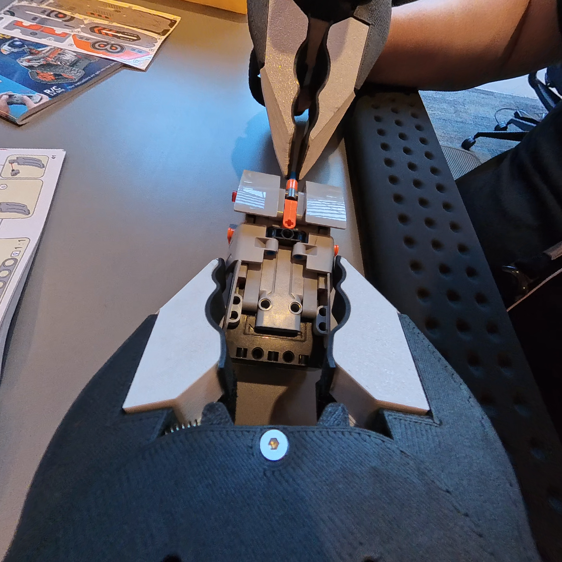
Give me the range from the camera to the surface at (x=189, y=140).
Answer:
22.0 centimeters.
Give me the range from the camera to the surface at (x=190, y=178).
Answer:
20.2 centimeters.
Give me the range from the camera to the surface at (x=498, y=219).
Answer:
22.0 centimeters.
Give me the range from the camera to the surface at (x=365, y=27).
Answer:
15.0 centimeters.
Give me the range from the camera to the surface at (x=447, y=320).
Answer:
15.7 centimeters.
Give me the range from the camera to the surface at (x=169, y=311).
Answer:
9.2 centimeters.
